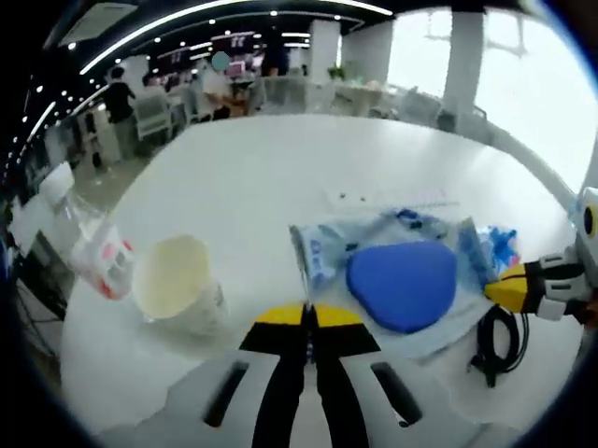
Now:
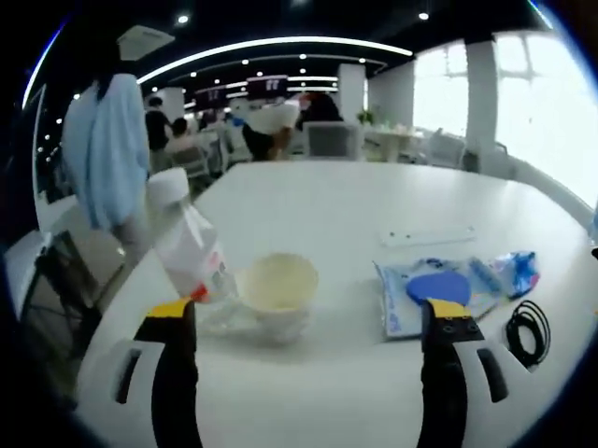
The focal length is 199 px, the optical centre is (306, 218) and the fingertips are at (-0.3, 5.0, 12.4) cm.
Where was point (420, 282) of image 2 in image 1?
[365, 259]
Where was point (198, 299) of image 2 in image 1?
[108, 295]
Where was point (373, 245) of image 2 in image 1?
[316, 209]
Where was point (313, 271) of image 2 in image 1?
[207, 255]
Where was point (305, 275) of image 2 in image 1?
[195, 263]
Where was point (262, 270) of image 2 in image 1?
[155, 258]
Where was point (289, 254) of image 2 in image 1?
[181, 237]
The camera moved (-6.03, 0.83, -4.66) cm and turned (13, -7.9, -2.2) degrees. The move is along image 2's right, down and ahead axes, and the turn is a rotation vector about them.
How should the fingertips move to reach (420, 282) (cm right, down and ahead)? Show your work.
Same point in image 1: (365, 259)
Lens distortion: too large to triangulate
Depth ≈ 22.4 cm
Right of the camera ≈ 15.1 cm
Down from the camera ≈ 8.5 cm
Offset = (right, down, depth) − fingertips = (15.1, 8.5, 22.4) − (-0.3, 5.0, 12.4) = (15.4, 3.5, 10.0) cm
If I closed now, would that point be between the fingertips? no
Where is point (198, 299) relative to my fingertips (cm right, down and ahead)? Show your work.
Same point in image 1: (108, 295)
Lens distortion: too large to triangulate
Depth ≈ 14.1 cm
Right of the camera ≈ -9.2 cm
Down from the camera ≈ 6.9 cm
Offset = (right, down, depth) − fingertips = (-9.2, 6.9, 14.1) − (-0.3, 5.0, 12.4) = (-8.9, 1.9, 1.7) cm
If I closed now, would that point be between the fingertips? no
